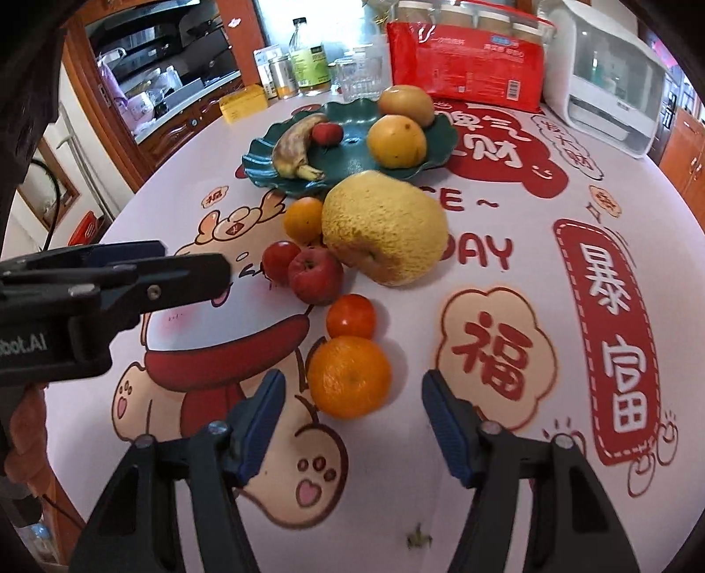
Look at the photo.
[INFO] depth margin the spot at (213, 333) over the spot at (211, 268): 8.1 cm
[INFO] depth to the spot at (209, 379): 15.6 cm
[INFO] real distance the spot at (134, 398) to the spot at (211, 268): 16.3 cm
